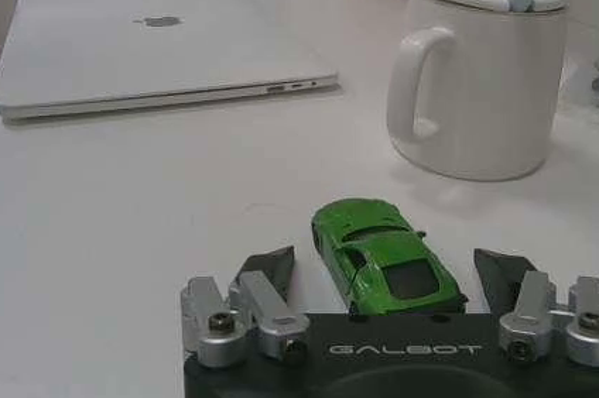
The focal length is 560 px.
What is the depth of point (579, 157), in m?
0.326
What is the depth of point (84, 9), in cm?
50.8
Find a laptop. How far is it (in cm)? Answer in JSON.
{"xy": [156, 52], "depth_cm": 40.3}
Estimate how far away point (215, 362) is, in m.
0.117
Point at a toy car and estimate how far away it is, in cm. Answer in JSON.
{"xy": [384, 254], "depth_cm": 19.6}
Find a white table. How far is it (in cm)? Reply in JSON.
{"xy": [82, 222], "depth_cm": 23.8}
